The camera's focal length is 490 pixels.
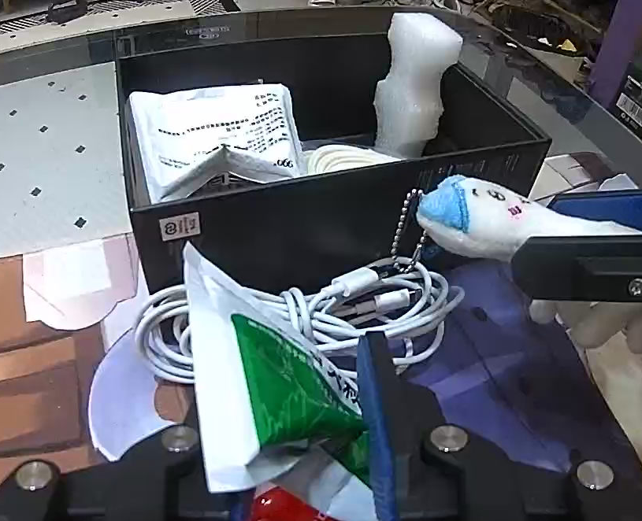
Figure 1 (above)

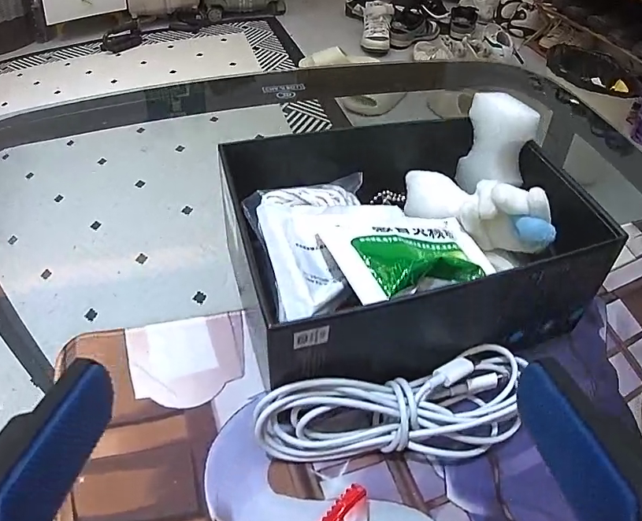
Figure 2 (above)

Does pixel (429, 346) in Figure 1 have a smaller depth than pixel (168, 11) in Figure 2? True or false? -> True.
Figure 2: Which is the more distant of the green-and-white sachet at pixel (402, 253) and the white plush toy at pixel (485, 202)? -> The white plush toy.
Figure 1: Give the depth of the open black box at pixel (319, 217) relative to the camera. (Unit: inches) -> 6.6 in.
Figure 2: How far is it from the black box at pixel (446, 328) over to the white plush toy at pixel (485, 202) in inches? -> 3.0 in.
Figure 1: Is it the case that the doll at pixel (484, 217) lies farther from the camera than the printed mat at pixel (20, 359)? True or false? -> False.
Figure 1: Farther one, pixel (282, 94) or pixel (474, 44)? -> Pixel (474, 44).
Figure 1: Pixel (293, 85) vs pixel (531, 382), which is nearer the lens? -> Pixel (531, 382).
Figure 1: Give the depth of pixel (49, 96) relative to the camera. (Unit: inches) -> 41.5 in.
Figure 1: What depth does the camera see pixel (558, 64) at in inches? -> 35.5 in.
